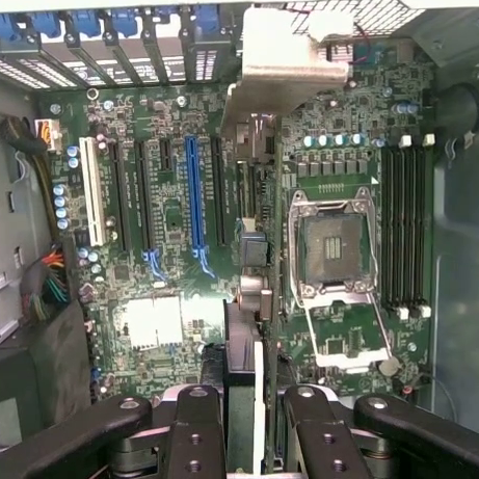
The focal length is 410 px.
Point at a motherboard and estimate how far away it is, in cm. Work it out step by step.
Pixel: (159, 201)
Edges: (78, 261), (430, 211)
Size in pixels = sqrt((430 - 78)^2 + (261 - 211)^2) = 356 px
Real size ≈ 30.4 cm
Distance from the camera = focal length * real size / size in pixels = 410 * 30.4 / 356 = 35.0 cm
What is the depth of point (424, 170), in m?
0.347
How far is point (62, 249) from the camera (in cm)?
32.0
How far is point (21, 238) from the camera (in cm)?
29.0
